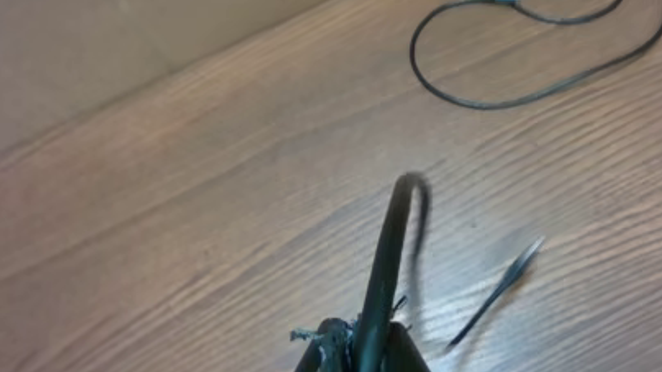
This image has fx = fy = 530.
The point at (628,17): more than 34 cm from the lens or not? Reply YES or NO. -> YES.
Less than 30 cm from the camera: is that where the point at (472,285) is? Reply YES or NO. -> NO.
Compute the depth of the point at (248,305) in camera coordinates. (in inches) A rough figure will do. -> Approximately 21 in.
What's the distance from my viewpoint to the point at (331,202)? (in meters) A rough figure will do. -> Approximately 0.54 m.
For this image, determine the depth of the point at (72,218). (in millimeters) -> Approximately 616 mm.
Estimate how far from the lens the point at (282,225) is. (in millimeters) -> Approximately 545 mm.
